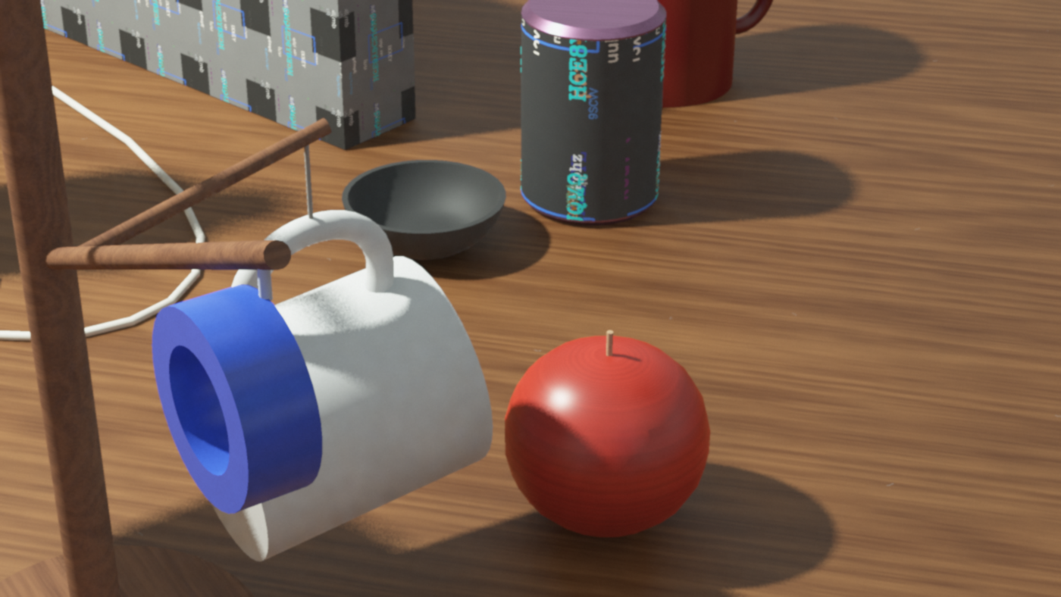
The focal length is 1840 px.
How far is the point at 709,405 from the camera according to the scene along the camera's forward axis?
0.816 meters

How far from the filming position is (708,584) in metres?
0.707

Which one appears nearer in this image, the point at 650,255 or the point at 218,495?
the point at 218,495

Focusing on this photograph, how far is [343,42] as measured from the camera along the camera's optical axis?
3.320 ft

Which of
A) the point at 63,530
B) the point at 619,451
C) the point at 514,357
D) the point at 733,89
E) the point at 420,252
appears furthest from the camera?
the point at 733,89

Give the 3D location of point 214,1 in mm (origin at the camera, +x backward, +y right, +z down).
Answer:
(-1070, -184, -173)

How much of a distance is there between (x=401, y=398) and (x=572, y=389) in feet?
0.281

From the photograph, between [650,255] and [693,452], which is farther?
[650,255]

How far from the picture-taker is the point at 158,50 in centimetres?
112.5

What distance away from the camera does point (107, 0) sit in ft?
3.742

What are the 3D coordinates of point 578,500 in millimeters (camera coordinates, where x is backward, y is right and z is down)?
(-697, 18, 76)

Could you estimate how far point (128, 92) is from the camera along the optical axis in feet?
3.651

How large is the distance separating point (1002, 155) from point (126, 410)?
0.518m

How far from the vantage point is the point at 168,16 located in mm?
1105

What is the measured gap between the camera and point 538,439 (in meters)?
0.698

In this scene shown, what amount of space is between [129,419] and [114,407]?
13 mm

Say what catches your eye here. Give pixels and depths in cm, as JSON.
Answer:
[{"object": "can", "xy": [591, 108], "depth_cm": 92.7}]

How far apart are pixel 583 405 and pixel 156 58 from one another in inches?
21.17
